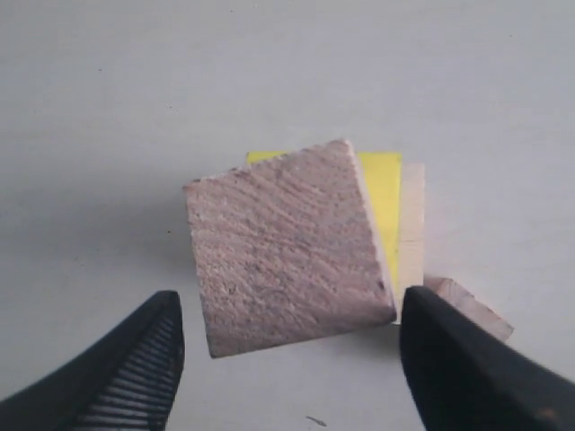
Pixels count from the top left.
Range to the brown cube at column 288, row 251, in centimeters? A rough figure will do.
12

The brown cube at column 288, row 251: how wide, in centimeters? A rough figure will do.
5

